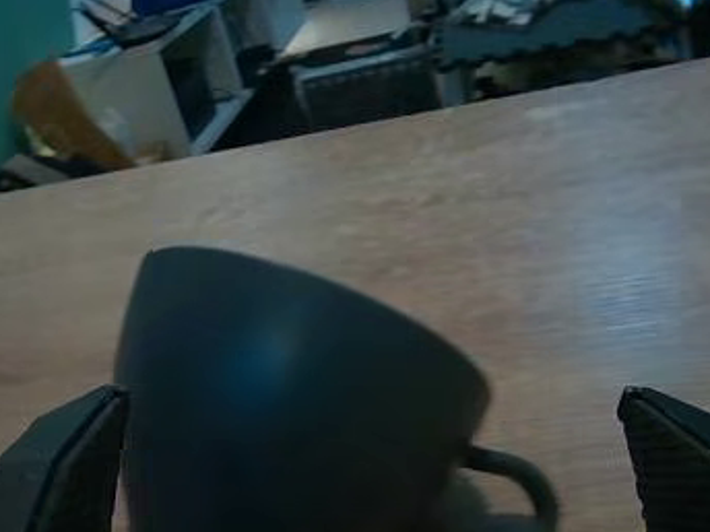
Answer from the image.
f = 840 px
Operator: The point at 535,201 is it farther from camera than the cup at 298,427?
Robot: Yes.
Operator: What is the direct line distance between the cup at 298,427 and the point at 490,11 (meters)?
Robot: Roughly 1.578m in a straight line.
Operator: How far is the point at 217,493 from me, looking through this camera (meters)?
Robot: 0.170m from the camera.
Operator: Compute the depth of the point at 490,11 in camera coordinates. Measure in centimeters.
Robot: The camera is 163.6cm from the point at 490,11.
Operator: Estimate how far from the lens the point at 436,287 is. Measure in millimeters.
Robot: About 306mm.
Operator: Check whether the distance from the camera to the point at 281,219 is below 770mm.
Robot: Yes.
